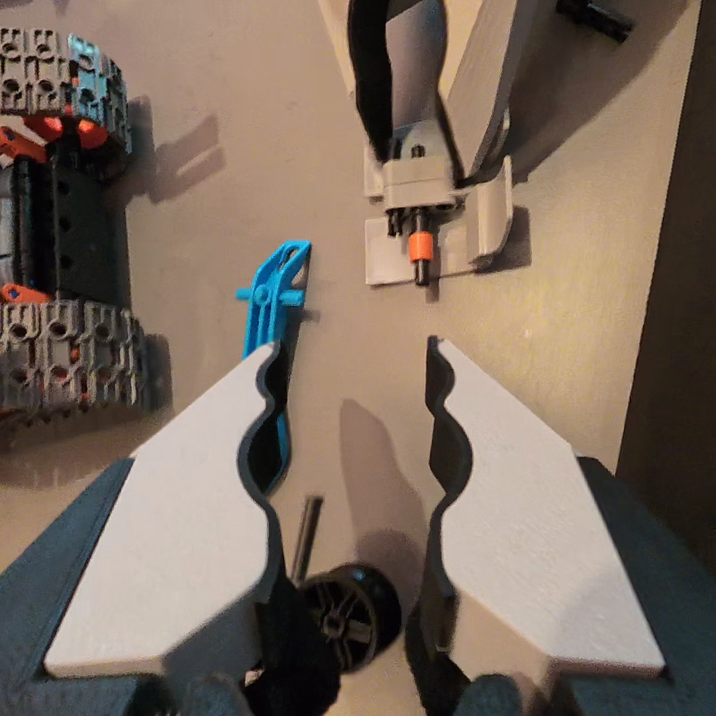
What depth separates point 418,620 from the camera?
0.16 meters

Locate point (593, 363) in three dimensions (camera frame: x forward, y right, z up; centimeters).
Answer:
(15.5, 6.8, -0.3)

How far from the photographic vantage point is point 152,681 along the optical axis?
0.06 metres

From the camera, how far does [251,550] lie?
7.4 centimetres

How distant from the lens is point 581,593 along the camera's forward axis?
0.07 metres

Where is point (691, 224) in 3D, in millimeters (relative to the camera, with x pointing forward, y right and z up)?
(138, 84, 32)

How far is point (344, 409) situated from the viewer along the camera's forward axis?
0.609 feet

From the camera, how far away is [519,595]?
67 mm

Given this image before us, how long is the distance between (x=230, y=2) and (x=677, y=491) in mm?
256

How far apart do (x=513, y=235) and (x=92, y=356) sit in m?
0.15

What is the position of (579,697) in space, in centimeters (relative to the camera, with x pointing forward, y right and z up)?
(5.5, 2.4, -3.7)

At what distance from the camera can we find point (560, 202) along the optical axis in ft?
0.55

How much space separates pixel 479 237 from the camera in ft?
0.55

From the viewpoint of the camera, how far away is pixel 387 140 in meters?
0.19
